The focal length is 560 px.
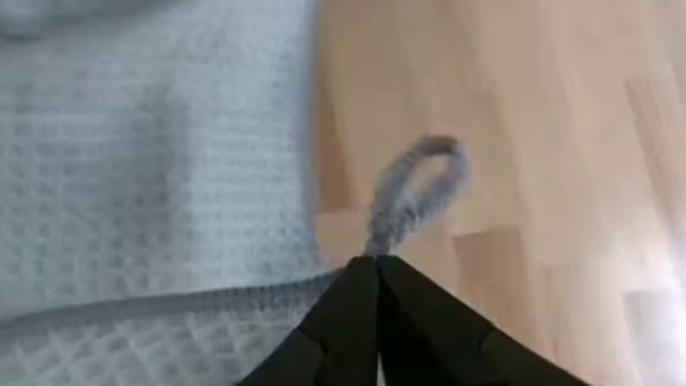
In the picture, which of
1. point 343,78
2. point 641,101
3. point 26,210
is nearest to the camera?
point 26,210

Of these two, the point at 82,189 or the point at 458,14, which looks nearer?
the point at 82,189

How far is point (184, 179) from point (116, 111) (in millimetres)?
34

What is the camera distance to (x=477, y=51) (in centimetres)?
28.6

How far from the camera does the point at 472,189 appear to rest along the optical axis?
26.6cm

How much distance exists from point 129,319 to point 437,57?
7.25 inches

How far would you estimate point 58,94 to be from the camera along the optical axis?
7.42 inches

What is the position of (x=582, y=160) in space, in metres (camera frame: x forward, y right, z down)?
(0.296, 0.125, -0.017)

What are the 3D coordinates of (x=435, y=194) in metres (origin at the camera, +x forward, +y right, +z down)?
(0.257, 0.042, 0.001)

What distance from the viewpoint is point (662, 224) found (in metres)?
0.307

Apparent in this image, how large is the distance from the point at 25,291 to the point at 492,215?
0.197 m

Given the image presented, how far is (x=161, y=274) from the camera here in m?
0.194

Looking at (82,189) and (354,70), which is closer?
(82,189)

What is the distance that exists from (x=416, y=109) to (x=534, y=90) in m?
0.073

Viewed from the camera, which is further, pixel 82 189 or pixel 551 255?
pixel 551 255

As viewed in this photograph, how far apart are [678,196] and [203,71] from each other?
0.265m

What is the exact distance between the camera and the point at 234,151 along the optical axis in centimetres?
21.8

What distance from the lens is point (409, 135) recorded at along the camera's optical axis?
0.260m

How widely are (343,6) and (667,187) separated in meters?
0.205

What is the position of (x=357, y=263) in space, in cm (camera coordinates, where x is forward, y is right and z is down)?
(10.0, 0.2, 1.3)

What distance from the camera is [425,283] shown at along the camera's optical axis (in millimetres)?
92

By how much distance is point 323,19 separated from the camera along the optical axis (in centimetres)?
25.6

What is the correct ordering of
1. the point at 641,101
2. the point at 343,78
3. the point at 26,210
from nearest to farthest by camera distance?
the point at 26,210, the point at 343,78, the point at 641,101
